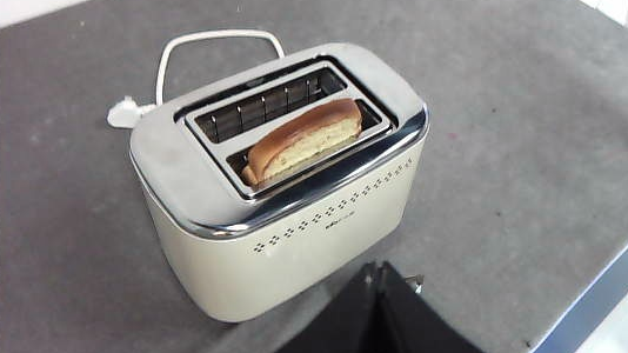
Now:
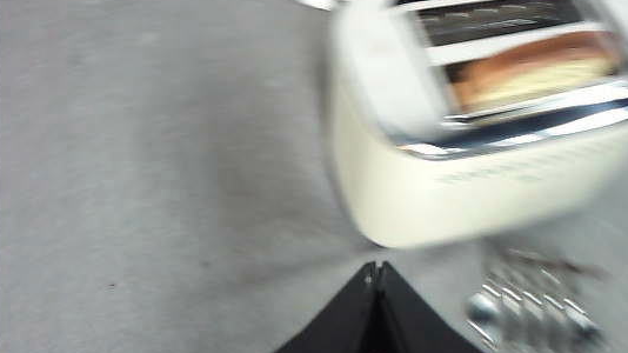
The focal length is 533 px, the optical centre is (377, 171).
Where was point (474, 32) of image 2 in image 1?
[256, 120]
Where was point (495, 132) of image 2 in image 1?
[285, 198]
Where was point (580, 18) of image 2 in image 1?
[338, 87]
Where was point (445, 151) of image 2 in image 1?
[251, 225]
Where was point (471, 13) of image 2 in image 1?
[248, 105]
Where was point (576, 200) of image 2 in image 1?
[392, 227]
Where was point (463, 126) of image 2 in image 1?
[259, 200]
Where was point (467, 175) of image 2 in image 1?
[277, 238]
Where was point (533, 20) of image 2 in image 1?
[303, 97]
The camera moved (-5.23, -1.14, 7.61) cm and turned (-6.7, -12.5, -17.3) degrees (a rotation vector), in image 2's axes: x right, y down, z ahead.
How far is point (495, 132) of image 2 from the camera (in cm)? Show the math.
In image 1: (285, 198)
Lens distortion: small
Corrected for the turn = (285, 198) rotated by (6.7, 12.5, 17.3) degrees = (406, 125)
Disparity in x = 406 - 495 = -89 px
Pixels from centre = 406 - 377 = 29 px
Depth = (focal length * move right - pixels from centre * move ahead) / disparity = (533 * (-5.23) - 29 * 7.61) / (-89) = (-2787.59 - 220.69) / (-89) = -3008.28 / (-89) = 33.8 cm
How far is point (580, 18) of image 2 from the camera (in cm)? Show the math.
In image 1: (338, 87)
Lens distortion: small
Corrected for the turn = (338, 87) rotated by (6.7, 12.5, 17.3) degrees = (491, 30)
Disparity in x = 491 - 580 = -89 px
Pixels from centre = 491 - 377 = 114 px
Depth = (focal length * move right - pixels from centre * move ahead) / disparity = (533 * (-5.23) - 114 * 7.61) / (-89) = (-2787.59 - 867.54) / (-89) = -3655.13 / (-89) = 41.1 cm
